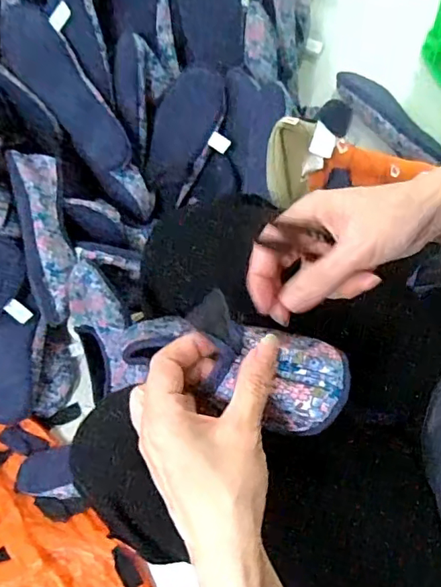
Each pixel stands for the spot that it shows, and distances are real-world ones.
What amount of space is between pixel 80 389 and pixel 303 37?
0.711m

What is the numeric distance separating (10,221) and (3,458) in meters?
0.363

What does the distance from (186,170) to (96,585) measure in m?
0.646

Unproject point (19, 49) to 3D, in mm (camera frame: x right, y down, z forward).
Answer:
(-283, -351, 906)

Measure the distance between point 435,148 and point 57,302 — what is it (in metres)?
0.640

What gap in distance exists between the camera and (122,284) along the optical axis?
2.440 feet

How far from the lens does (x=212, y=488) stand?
25.6 cm

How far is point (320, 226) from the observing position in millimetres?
330

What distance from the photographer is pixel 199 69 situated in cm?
84.8

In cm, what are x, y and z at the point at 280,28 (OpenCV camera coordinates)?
(11.0, -42.1, 91.1)

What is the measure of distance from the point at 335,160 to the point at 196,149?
41.6 cm

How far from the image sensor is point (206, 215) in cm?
89.9

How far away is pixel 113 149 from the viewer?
865mm

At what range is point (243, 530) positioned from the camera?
0.250 m

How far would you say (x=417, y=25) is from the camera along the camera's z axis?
1097 mm

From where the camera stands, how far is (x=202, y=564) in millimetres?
251

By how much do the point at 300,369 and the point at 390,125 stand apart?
704 mm

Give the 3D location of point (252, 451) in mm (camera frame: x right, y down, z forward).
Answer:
(18, 87, 271)
